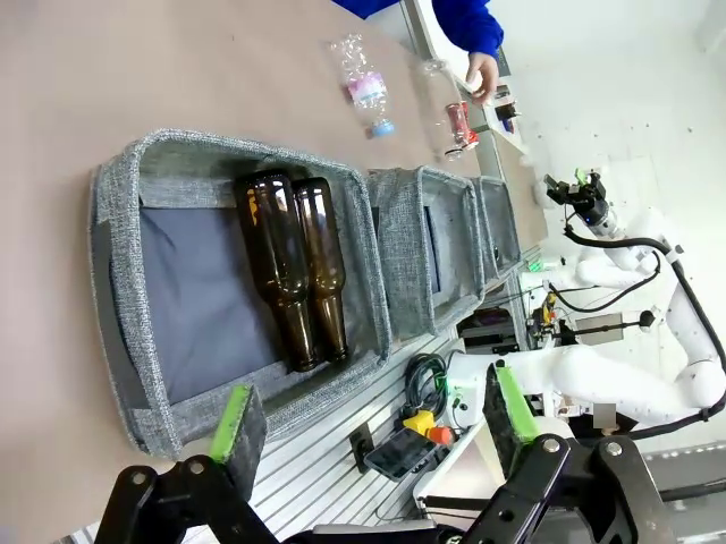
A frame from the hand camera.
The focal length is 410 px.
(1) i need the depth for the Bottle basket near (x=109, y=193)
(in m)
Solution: It's 0.234 meters away.
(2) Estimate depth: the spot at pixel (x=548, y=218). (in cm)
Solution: Somewhere near 266.1 centimeters.
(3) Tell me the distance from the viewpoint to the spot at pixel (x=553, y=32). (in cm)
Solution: Somewhere near 221.4 centimeters.
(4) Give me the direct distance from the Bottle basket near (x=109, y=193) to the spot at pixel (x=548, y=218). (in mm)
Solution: Looks like 2859 millimeters.
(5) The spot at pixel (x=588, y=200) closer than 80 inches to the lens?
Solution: Yes.
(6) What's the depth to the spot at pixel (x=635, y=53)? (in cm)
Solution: Looks like 210.5 centimeters.
